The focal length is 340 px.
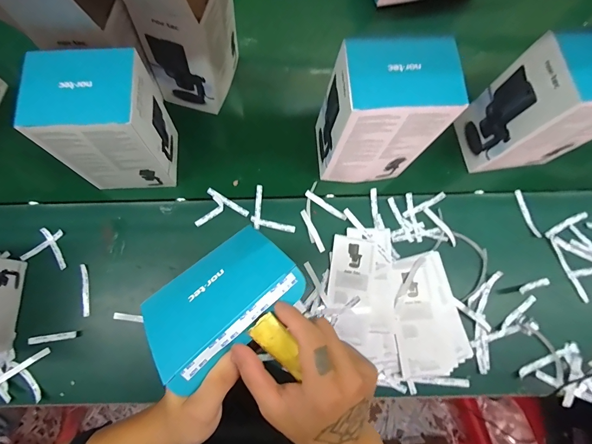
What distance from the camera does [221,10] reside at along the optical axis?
0.509m

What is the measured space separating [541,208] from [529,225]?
0.129ft

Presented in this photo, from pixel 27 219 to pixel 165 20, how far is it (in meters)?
0.426

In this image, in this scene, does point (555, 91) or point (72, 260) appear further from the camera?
point (72, 260)

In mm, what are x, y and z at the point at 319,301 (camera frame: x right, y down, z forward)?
(38, 140, 597)

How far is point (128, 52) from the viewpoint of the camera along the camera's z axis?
1.371 ft

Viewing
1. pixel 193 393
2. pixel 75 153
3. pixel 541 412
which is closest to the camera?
pixel 193 393

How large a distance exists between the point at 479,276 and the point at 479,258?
0.107ft

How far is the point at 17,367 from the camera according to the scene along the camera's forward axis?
1.656 feet

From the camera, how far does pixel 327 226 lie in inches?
24.71

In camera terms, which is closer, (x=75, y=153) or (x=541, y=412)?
(x=75, y=153)

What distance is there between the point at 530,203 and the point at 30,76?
2.730 ft

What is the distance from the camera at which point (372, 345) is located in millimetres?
582

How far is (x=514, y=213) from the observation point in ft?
2.229

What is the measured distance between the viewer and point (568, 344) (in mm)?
629

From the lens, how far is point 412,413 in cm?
128.7

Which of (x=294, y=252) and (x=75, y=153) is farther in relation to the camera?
(x=294, y=252)

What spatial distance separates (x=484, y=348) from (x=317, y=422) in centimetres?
47.1

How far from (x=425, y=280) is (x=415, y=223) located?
10.6 centimetres

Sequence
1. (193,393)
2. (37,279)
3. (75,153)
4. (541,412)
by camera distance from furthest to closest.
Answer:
(541,412) > (37,279) > (75,153) > (193,393)

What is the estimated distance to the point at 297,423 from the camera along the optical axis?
0.259 metres

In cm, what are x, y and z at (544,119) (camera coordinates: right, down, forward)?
(35.0, -14.6, 52.5)

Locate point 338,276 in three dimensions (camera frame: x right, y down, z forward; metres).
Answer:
(0.072, 0.096, 0.602)
